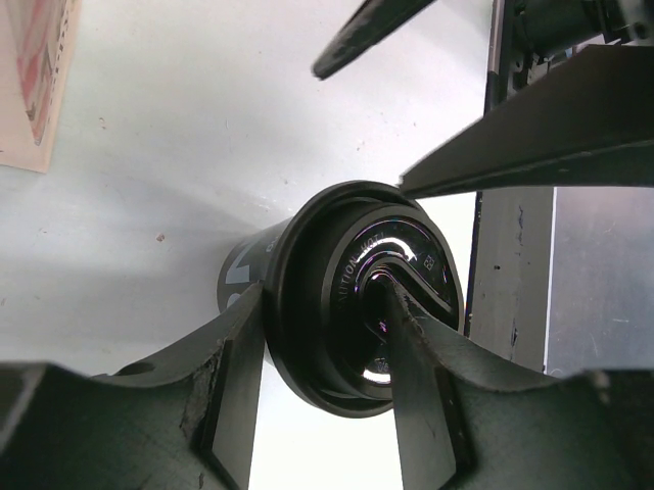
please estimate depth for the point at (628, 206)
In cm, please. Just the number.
55.3
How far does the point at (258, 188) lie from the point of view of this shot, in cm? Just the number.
23.3
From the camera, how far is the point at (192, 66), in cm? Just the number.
21.5
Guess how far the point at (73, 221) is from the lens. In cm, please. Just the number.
17.9
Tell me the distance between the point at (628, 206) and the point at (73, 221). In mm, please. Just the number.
654
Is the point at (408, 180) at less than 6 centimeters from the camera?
No.
